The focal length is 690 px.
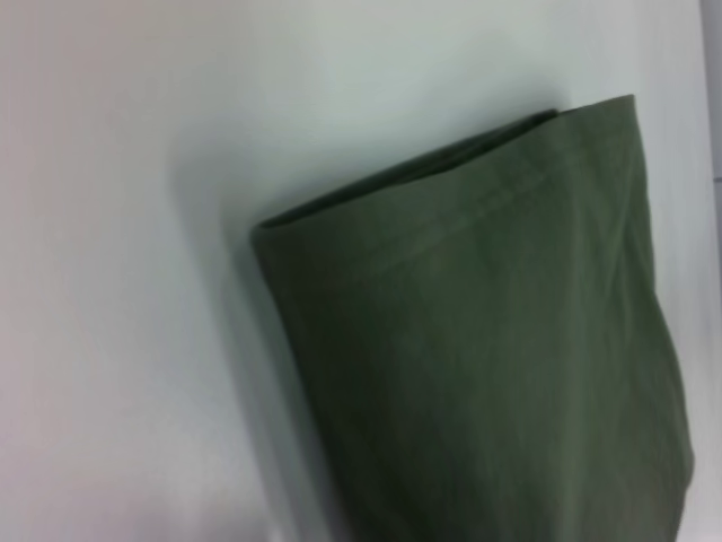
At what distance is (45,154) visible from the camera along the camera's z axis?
0.132 m

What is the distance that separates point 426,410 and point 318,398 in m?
0.029

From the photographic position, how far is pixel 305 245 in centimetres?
17.4

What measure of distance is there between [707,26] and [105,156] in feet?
2.529

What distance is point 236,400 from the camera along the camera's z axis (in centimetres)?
16.7

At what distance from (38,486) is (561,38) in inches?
13.38

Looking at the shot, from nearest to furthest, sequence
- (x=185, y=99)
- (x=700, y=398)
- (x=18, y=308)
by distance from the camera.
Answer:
1. (x=18, y=308)
2. (x=185, y=99)
3. (x=700, y=398)

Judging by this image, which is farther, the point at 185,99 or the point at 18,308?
the point at 185,99

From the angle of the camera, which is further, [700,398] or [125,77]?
[700,398]

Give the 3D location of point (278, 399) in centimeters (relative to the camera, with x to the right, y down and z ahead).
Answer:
(-2.0, 3.2, 17.8)

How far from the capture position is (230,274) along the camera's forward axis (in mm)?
168

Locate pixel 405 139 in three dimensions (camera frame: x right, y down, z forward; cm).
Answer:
(1.8, -4.7, 23.8)

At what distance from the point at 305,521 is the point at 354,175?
3.99 inches

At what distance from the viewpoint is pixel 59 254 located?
0.133m

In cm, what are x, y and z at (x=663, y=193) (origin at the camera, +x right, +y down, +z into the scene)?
(24.3, -6.4, 54.4)

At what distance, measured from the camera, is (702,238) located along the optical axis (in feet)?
2.158

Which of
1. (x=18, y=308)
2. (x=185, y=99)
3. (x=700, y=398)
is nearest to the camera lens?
(x=18, y=308)

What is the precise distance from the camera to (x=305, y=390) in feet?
0.614

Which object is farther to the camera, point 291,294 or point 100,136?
point 291,294

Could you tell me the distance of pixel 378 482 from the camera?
188mm

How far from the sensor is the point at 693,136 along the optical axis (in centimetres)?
65.4

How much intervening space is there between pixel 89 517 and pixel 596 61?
1.284 ft

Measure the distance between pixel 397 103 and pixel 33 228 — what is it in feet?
0.455
